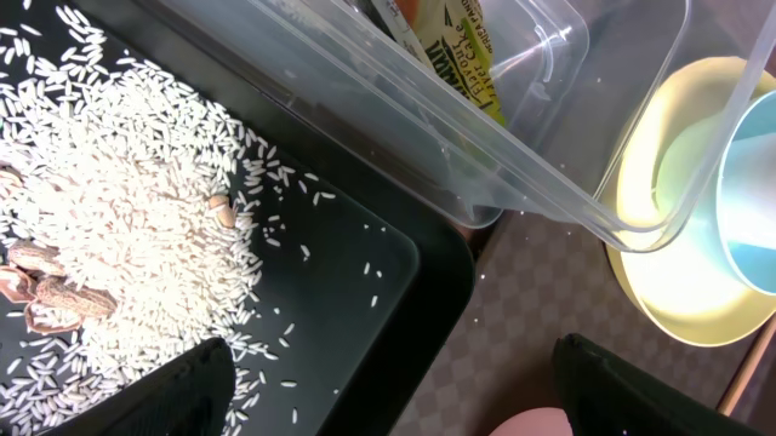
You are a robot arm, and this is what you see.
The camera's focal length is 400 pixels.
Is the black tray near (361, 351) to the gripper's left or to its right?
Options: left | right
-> left
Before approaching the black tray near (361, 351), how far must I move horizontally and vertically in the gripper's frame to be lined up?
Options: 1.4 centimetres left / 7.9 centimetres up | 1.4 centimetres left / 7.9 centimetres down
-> 1.4 centimetres left / 7.9 centimetres down
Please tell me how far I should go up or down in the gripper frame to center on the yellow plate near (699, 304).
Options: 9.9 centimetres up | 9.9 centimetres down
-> 9.9 centimetres down
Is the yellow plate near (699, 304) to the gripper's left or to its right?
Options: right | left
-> right
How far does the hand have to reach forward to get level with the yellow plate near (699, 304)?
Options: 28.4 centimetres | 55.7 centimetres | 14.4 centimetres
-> 14.4 centimetres
